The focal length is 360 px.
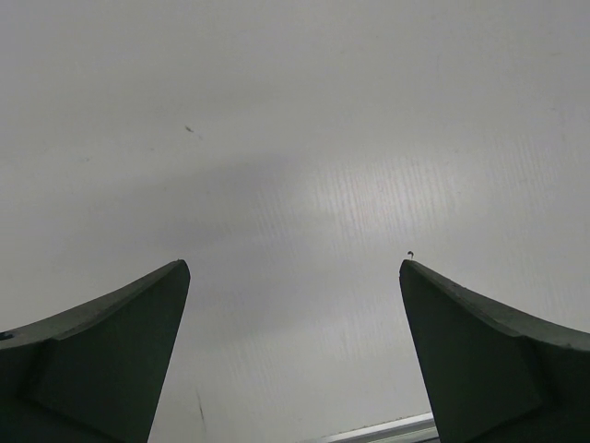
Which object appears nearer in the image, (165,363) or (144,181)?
(165,363)

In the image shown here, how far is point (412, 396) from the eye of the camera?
0.999 ft

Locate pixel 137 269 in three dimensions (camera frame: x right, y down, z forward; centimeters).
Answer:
(-12.9, 3.4, 29.1)

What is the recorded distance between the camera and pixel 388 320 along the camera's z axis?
300mm

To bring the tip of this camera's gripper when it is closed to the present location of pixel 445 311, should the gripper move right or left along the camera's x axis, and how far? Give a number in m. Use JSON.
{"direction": "right", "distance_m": 0.045}

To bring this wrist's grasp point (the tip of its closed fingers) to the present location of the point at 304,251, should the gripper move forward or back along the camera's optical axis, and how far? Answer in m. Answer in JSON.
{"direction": "forward", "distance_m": 0.145}

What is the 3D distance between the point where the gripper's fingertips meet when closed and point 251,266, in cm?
14.9

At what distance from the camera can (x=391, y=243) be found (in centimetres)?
29.6

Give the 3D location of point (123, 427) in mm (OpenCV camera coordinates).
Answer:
(-47, 53, 96)

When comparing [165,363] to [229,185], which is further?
[229,185]

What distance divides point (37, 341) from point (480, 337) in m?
0.095

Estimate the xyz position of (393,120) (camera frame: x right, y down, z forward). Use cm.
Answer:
(7.7, -8.6, 28.9)

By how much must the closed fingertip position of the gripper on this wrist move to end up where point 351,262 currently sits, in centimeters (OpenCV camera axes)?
(4.6, 1.2, 14.6)

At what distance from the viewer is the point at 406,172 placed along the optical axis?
0.958ft

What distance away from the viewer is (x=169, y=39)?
281mm

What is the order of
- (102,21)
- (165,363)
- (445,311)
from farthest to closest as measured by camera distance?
1. (102,21)
2. (165,363)
3. (445,311)

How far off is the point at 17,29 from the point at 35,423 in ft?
1.080

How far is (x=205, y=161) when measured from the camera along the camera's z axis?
0.943 ft

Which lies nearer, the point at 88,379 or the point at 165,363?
the point at 88,379

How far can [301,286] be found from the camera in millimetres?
296

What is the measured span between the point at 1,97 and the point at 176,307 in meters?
0.270

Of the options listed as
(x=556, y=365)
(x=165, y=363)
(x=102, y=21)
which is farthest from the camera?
(x=102, y=21)

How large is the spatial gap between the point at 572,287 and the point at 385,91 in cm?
22.7

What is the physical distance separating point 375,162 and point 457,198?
0.243 feet

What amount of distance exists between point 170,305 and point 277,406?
214 millimetres

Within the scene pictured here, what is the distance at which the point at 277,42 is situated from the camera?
0.283 m

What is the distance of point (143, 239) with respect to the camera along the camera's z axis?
0.290 metres
